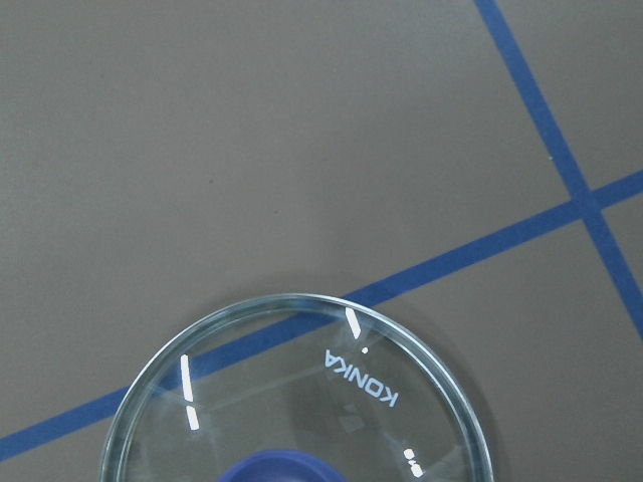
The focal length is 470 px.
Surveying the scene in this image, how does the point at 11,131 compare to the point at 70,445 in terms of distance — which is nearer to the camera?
the point at 70,445

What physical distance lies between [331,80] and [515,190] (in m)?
0.108

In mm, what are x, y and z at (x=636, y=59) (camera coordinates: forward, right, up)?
(234, 159, 93)

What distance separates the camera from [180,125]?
0.785 feet

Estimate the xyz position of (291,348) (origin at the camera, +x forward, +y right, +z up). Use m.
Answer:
(0.222, -0.014, -0.051)

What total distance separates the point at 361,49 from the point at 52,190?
0.570ft

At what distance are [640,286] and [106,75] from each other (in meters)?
0.286

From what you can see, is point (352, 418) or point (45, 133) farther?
point (45, 133)

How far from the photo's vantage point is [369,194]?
23.1 cm

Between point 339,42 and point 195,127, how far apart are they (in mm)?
86

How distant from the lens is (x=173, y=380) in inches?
8.75

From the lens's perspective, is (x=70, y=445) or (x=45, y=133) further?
(x=45, y=133)

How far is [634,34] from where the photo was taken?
23.6 cm

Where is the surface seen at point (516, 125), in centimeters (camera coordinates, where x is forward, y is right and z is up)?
(23.3, 9.8, 5.9)

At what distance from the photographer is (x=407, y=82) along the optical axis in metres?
0.238

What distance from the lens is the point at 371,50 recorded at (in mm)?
241

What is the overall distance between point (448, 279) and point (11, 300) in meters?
0.216

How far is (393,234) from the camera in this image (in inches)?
8.98

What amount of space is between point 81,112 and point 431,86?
181 millimetres

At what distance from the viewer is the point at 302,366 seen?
8.70 inches

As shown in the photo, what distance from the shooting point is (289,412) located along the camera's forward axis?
0.717ft
